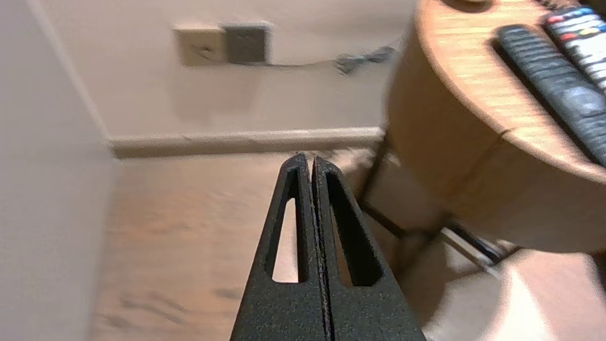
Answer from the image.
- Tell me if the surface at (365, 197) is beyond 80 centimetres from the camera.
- yep
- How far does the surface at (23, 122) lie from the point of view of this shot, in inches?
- about 26.4 inches
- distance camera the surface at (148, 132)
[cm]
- about 109.2 centimetres
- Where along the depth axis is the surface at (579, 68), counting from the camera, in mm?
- about 479 millimetres
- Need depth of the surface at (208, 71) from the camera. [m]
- about 0.915 metres
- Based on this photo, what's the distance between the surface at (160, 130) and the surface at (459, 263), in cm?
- about 90.8 centimetres
